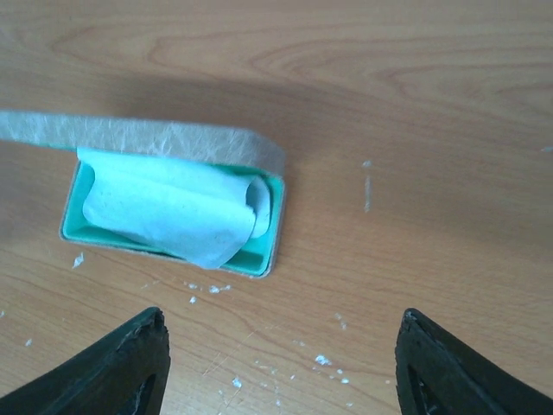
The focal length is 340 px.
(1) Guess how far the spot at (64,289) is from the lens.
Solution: I'd say 25.4 centimeters.
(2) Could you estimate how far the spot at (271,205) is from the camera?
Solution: 22.1 centimeters.
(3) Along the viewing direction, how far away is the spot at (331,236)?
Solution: 21.5 centimeters, roughly.
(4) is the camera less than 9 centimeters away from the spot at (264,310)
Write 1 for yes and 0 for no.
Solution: 0
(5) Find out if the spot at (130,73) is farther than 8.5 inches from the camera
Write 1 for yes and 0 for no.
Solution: 1
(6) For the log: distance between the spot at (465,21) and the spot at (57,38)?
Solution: About 34.0 centimeters.
